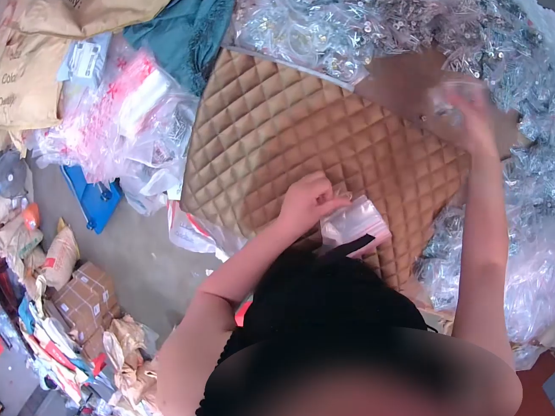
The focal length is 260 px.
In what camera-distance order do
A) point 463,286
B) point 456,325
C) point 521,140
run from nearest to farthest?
point 456,325, point 463,286, point 521,140

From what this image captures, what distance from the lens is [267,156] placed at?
1.910ft

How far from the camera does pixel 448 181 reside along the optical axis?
1.694 feet

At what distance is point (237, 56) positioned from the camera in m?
0.422

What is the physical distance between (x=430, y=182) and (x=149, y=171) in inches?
26.64

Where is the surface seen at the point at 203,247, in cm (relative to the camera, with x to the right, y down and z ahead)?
(-29.1, 15.0, 97.4)

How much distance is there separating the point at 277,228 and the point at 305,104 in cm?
27.4

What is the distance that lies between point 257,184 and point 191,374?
0.462 metres

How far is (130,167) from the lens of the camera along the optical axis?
58.0 centimetres

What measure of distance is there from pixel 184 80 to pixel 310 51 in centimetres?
27.1

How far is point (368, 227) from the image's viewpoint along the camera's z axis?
22.42 inches

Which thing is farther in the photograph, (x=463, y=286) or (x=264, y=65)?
(x=264, y=65)

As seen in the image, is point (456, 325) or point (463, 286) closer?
point (456, 325)

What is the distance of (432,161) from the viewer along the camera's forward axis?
1.689 feet

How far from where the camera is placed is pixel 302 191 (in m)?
0.423

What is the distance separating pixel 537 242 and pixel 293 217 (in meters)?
0.607

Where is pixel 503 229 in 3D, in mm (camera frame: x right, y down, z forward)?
(349, 34, 295)

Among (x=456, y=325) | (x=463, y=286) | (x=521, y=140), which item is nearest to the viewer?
(x=456, y=325)

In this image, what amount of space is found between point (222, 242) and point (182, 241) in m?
0.242

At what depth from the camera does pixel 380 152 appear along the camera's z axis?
1.773 feet

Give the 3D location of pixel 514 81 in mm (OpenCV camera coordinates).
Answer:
(508, -298, 348)

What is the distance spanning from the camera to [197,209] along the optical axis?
0.652m
